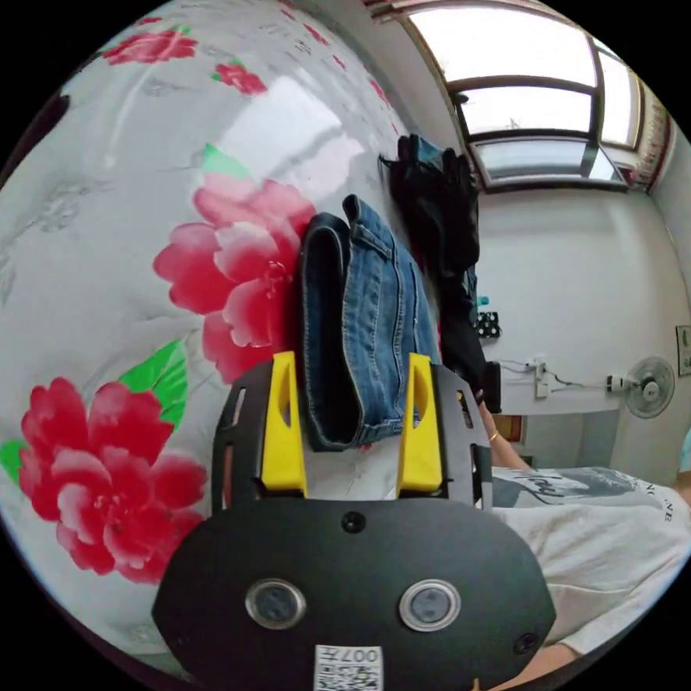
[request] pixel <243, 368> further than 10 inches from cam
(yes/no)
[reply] No.
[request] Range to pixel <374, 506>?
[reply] 1.9 inches.
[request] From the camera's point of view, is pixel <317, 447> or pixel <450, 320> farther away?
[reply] Pixel <450, 320>.
